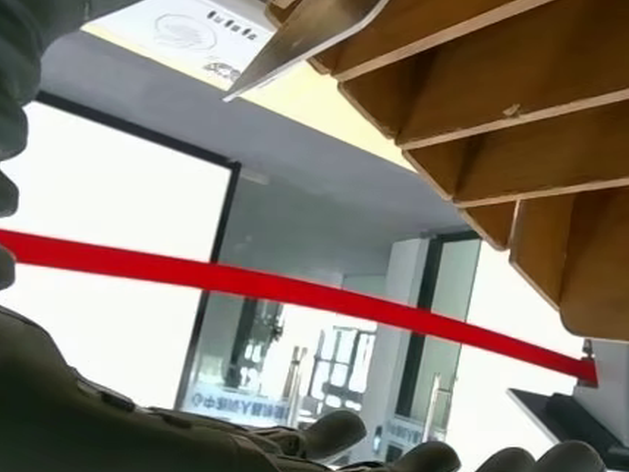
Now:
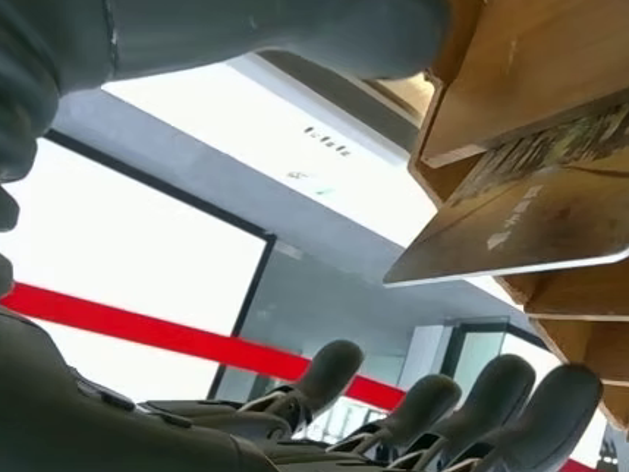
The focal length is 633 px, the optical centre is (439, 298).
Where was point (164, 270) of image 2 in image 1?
[131, 208]
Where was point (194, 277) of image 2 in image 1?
[162, 213]
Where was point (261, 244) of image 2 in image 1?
[226, 173]
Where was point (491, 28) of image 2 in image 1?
out of view
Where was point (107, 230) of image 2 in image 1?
[65, 173]
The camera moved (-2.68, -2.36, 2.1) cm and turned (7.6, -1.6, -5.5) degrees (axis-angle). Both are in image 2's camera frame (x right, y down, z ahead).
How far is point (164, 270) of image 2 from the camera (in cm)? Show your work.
Match in image 1: (131, 208)
Lens distortion: small
Without the rotation = (131, 208) rotated by (-7.6, 1.6, 5.5) degrees = (162, 266)
Shift in y = 266 − 270 = -4 px, too small to triangulate
Depth by eye ≈ 315.6 cm
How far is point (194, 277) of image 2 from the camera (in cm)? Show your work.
Match in image 1: (162, 213)
Lens distortion: small
Without the rotation = (162, 213) rotated by (-7.6, 1.6, 5.5) degrees = (191, 273)
Shift in y = 273 − 277 = -4 px, too small to triangulate
Depth by eye ≈ 322.7 cm
